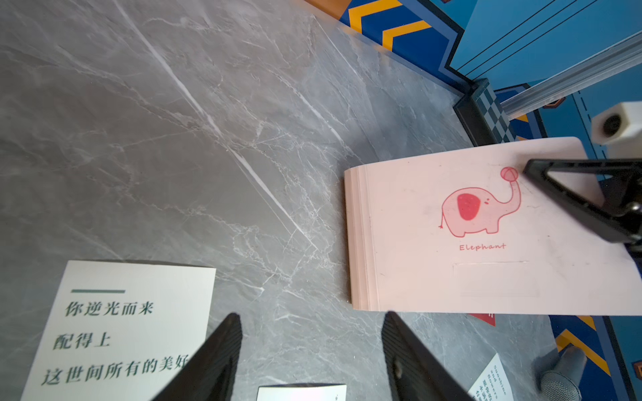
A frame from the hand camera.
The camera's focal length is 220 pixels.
The spot at pixel (314, 250) appears at a camera distance of 24cm.
Measured from the camera, the spot at pixel (494, 131) is 50cm away.
The scene depth at the spot at pixel (383, 244) is 23cm.
distance from the spot at pixel (327, 261) to the spot at pixel (441, 356) is roughly 22cm
